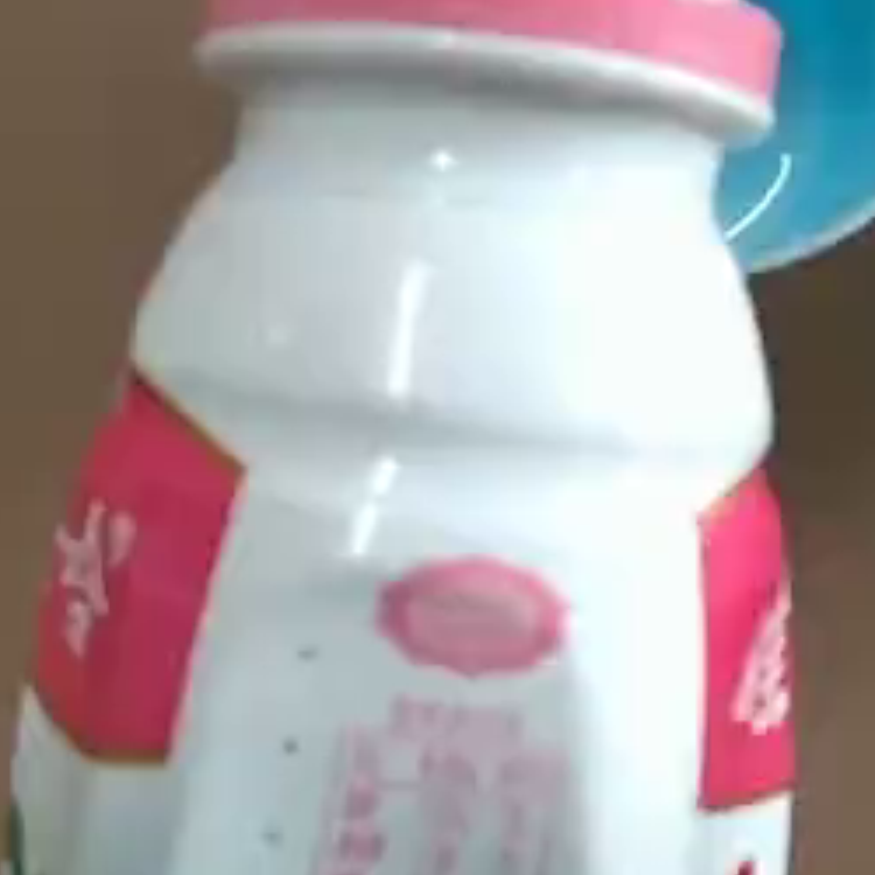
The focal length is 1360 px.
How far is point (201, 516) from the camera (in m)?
0.083
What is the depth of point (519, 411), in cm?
8.1
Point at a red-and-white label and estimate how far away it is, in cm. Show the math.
Pixel: (152, 498)
Endpoints: (84, 751), (174, 410)
Apparent size = sqrt((174 - 84)**2 + (751 - 410)**2) = 353 px
Actual size ~ 2.2 cm
Distance from the camera = focal length * actual size / apparent size = 1360 * 2.2 / 353 = 8.5 cm
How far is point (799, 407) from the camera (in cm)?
22.5
